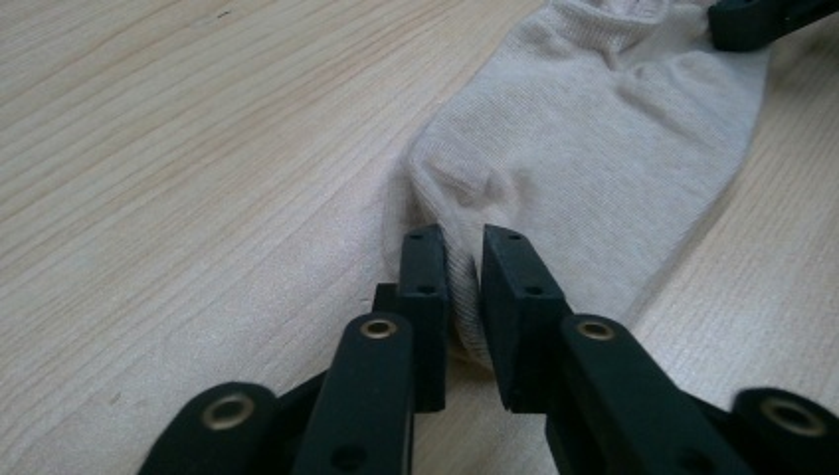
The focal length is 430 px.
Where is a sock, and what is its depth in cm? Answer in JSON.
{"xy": [580, 151], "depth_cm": 13.6}
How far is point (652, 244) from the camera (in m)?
0.116
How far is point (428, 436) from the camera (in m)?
0.108
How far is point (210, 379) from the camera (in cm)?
11.2
